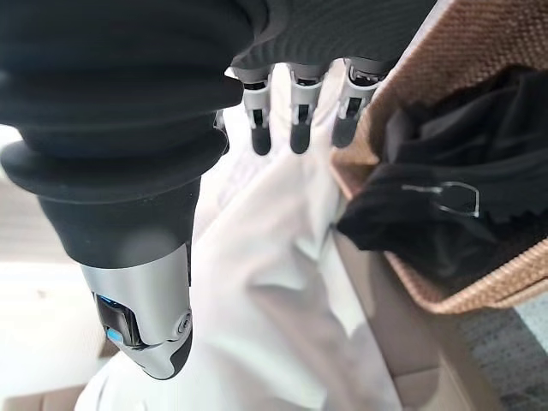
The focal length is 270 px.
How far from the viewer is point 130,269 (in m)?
0.061

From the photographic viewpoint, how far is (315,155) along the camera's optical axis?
0.485m

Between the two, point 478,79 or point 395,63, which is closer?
point 395,63

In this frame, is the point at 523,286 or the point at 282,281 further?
the point at 282,281

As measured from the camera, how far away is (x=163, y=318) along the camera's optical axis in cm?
7.3

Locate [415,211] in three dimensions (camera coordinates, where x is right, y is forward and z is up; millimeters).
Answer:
(174, 311, 9)

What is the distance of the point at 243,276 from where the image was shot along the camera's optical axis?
370 millimetres

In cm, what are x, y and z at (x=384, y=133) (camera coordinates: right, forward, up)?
(20.3, 45.6, 14.3)

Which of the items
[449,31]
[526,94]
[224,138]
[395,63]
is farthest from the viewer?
[449,31]

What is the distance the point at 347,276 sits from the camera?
0.390m

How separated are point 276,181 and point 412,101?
246mm

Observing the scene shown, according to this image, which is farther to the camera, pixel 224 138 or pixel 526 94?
pixel 526 94

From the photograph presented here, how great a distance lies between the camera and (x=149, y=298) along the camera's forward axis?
67 millimetres

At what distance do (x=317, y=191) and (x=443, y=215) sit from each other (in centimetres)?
18.9

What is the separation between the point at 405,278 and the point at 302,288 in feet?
0.428

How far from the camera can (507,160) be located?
0.848ft

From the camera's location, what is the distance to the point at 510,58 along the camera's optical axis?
1.192ft

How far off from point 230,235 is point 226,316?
11.8 centimetres

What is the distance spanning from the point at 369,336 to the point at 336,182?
0.238 m

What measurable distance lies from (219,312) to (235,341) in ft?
0.139

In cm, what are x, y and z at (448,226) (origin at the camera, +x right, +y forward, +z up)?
(20.9, 30.7, -0.9)

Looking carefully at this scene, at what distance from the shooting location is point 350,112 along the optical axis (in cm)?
15.3

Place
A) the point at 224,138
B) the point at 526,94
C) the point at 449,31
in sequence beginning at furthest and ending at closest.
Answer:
1. the point at 449,31
2. the point at 526,94
3. the point at 224,138
